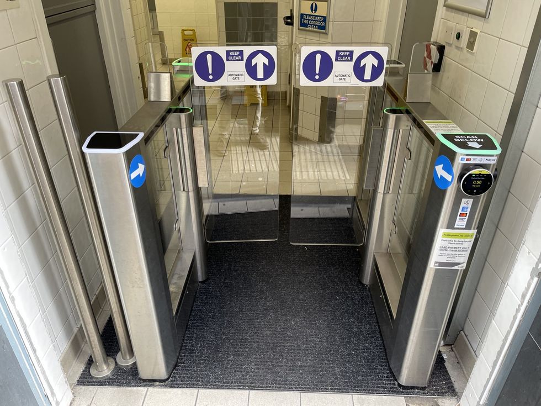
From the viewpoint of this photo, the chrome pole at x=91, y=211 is one hundred seventy centimetres away.
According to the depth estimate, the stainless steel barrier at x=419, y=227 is one hundred seventy-two centimetres from the camera.
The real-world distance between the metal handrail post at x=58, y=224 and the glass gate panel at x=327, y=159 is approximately one hundred thirty-four centimetres.
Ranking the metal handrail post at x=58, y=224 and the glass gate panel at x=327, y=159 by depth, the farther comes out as the glass gate panel.
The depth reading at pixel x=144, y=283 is one hundred seventy-three centimetres.
